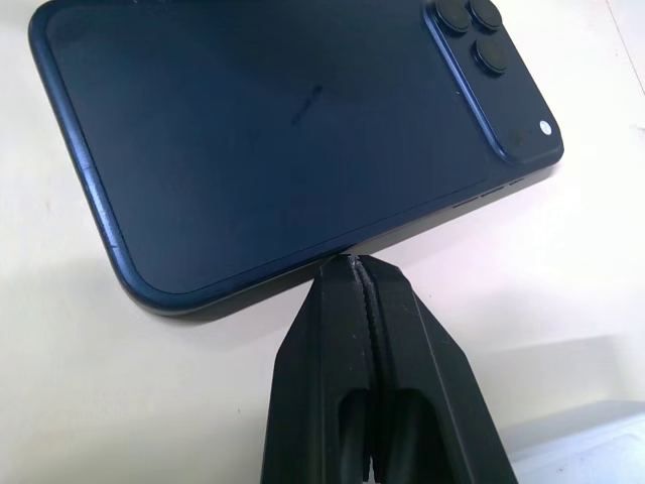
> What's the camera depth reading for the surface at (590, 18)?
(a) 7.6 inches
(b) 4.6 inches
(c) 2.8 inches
(a) 7.6 inches
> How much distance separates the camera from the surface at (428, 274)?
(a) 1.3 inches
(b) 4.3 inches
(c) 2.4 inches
(b) 4.3 inches
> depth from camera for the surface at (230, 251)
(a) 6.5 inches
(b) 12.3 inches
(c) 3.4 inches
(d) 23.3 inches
(c) 3.4 inches
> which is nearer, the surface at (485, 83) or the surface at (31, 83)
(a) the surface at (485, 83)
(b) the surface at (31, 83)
(b) the surface at (31, 83)
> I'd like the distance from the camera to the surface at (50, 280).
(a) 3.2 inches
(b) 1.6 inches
(a) 3.2 inches
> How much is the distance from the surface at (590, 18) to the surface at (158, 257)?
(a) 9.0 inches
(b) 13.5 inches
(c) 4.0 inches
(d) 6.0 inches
(a) 9.0 inches
